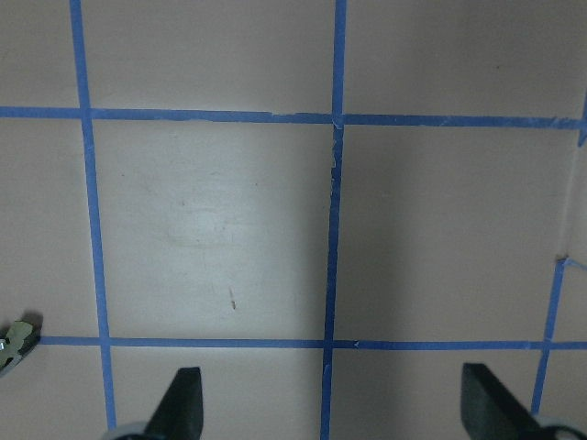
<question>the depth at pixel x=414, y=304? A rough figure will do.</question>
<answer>46 centimeters</answer>
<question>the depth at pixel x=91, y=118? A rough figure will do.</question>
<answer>40 centimeters</answer>
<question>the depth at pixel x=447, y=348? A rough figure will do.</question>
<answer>47 centimeters</answer>
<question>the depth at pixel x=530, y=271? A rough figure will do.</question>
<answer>45 centimeters</answer>
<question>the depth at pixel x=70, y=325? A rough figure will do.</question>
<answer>45 centimeters</answer>
